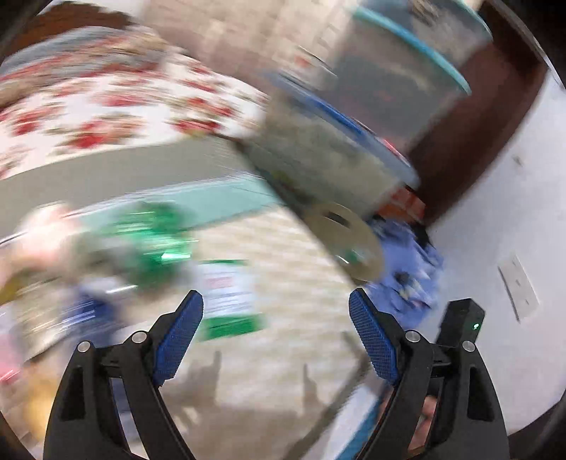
### How far off is the spot at (184, 176) from whoever took this picture?
329 mm.

### Would the spot at (146, 248) be more than 400 mm from the camera in this shot? (yes/no)
No.

### Checking: how far is the spot at (432, 185) from my camera right now?
1026 mm.

### I'd like the distance from the camera to the spot at (349, 278).
352 mm.

